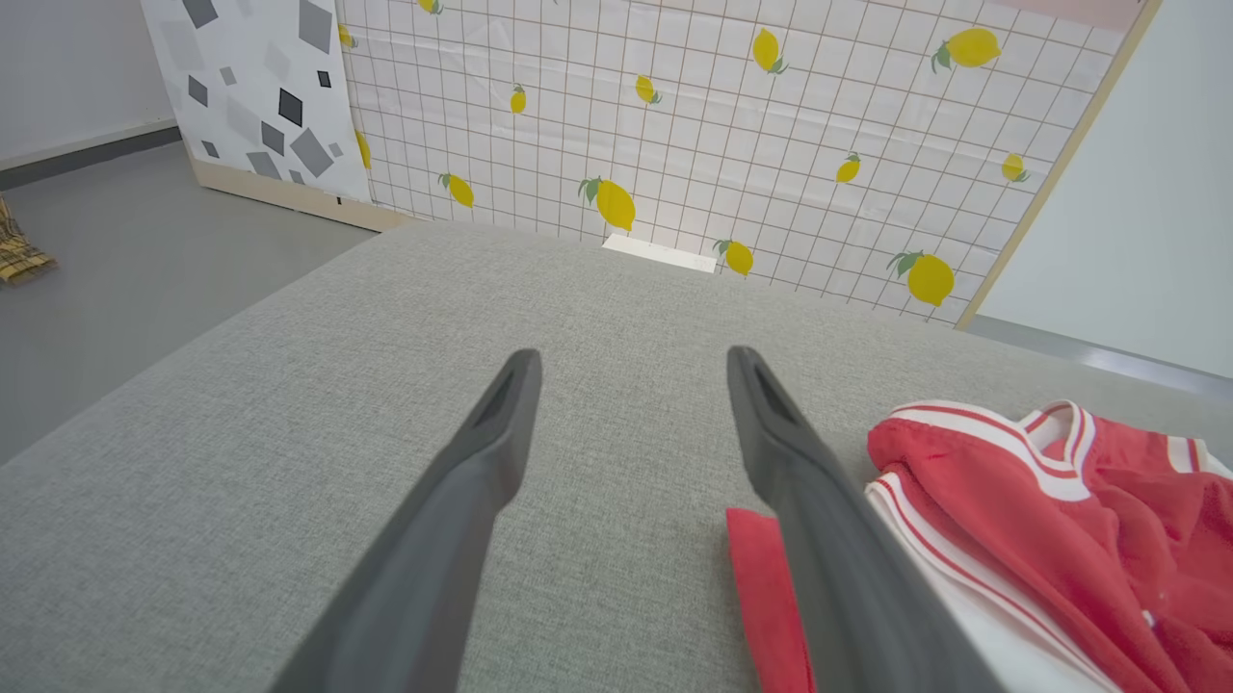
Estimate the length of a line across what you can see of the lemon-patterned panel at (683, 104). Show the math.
True size ≈ 120.3 cm
Opposite edges: (351, 36), (1044, 178)
Size in pixels = √((1044 − 351)² + (178 − 36)²) = 707 px
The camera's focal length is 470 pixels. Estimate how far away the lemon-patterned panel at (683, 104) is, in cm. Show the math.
Depth = focal length × true size ÷ size in pixels = 470 × 120.3 ÷ 707 = 80.0 cm
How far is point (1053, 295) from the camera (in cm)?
94.0
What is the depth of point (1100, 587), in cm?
14.0
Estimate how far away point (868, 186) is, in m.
0.767
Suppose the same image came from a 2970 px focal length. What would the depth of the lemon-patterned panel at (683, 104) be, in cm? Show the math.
Depth = focal length × true size ÷ size in pixels = 2970 × 120.3 ÷ 707 = 505.4 cm
